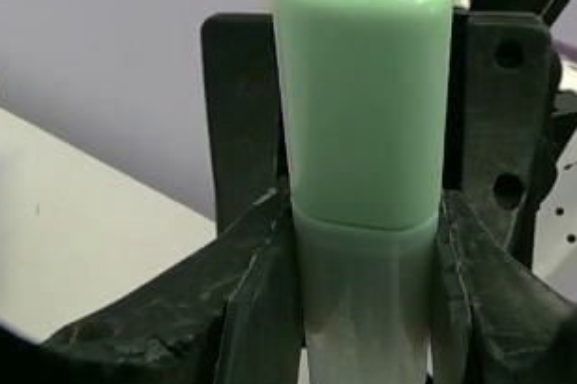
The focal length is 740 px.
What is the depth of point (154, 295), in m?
0.088
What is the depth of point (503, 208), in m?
0.180
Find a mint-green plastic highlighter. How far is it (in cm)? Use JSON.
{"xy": [358, 225], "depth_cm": 10.7}
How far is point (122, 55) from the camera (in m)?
0.839
